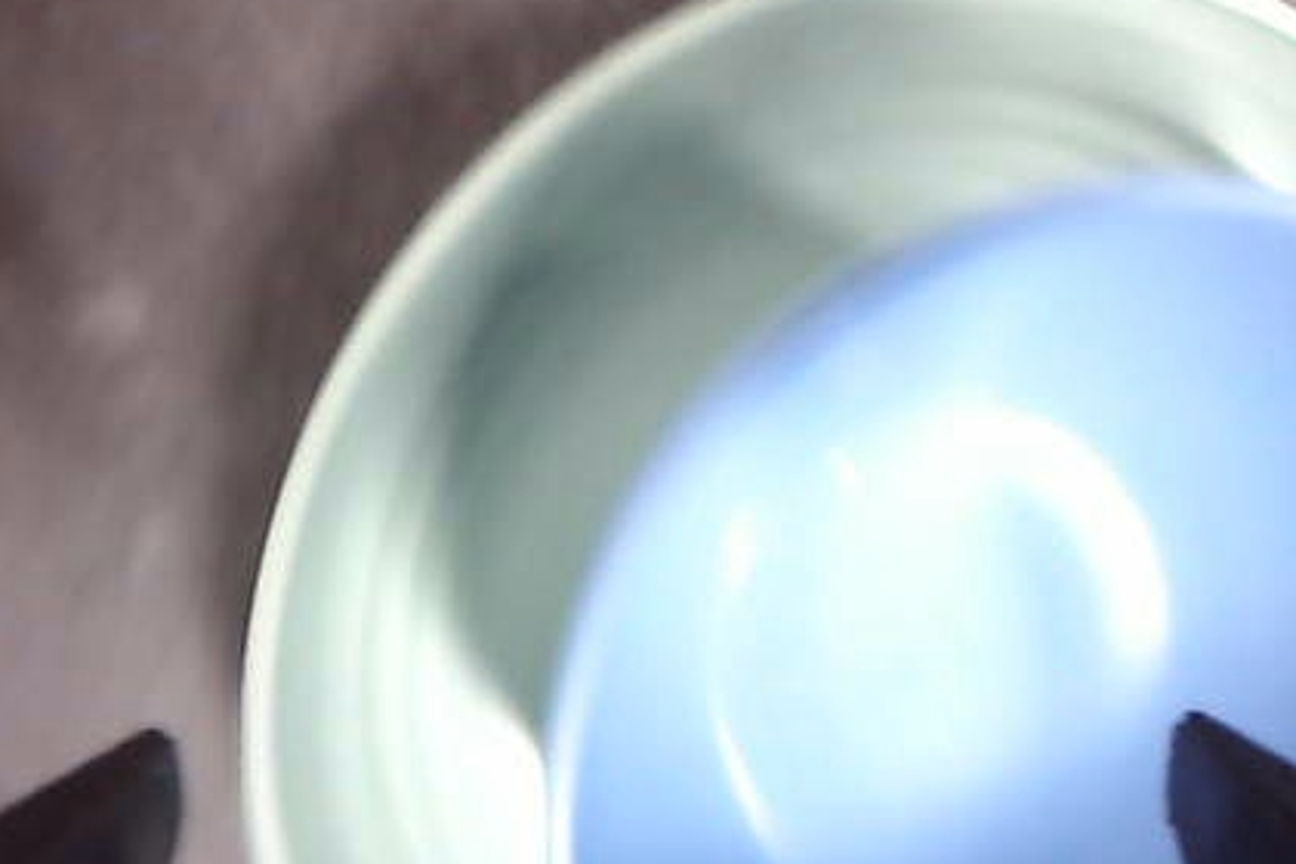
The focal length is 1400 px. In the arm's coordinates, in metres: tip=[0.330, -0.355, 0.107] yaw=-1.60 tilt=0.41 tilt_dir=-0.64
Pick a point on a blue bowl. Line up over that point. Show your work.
Blue bowl: pixel (1121, 461)
Going straight down, the gripper lands at: (601, 669)
Gap right in the image ≈ 0.086 m
Gap up in the image ≈ 0.022 m
Image right, in the arm's axes = (cos(yaw), sin(yaw)) = (cos(-1.60), sin(-1.60)) = (-0.029, -1.000)
Image up, in the arm's axes = (-sin(yaw), cos(yaw)) = (1.000, -0.029)
Move = gap right * image right + gap up * image up = 0.086 * (-0.029, -1.000) + 0.022 * (1.000, -0.029) = (0.020, -0.087) m
Target = tip + move = (0.330, -0.355) + (0.020, -0.087) = (0.350, -0.442) m
Distance to move = sqrt(0.020^2 + (-0.087)^2) = 0.089 m
Lined up to begin with (within 0.02 m)? 0.089 >= 0.02, so no
